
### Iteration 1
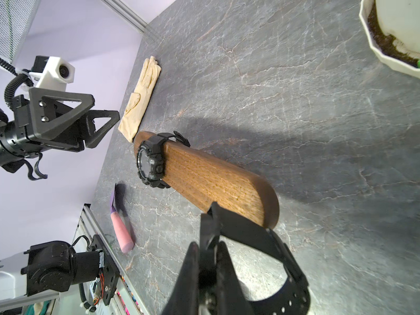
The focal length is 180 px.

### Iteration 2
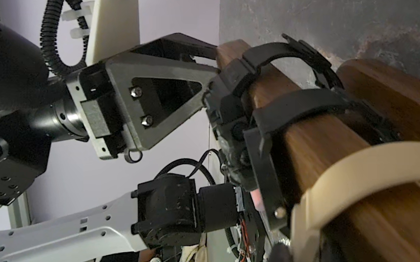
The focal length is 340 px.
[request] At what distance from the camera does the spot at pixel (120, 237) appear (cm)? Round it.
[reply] 53cm.
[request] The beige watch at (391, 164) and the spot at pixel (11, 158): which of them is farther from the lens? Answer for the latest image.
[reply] The spot at pixel (11, 158).
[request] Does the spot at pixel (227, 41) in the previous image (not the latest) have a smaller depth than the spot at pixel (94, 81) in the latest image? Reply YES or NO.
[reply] NO.
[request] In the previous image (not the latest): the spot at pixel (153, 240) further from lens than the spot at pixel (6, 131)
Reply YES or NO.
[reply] YES.
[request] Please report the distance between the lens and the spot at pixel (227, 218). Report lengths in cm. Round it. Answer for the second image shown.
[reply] 55cm.
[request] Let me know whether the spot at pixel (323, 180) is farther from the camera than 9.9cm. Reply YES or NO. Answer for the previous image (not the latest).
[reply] YES.
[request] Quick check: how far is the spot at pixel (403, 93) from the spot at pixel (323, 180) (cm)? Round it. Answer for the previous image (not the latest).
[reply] 9cm.
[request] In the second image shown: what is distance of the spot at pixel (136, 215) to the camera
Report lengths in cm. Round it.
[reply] 53cm.
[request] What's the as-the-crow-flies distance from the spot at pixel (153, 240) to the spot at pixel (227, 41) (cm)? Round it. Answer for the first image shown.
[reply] 38cm.
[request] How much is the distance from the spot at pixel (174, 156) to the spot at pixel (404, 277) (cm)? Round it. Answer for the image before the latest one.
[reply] 22cm.
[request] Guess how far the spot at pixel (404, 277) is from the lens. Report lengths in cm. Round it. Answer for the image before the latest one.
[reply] 14cm.
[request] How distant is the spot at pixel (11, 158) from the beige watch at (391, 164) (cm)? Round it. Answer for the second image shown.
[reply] 32cm.
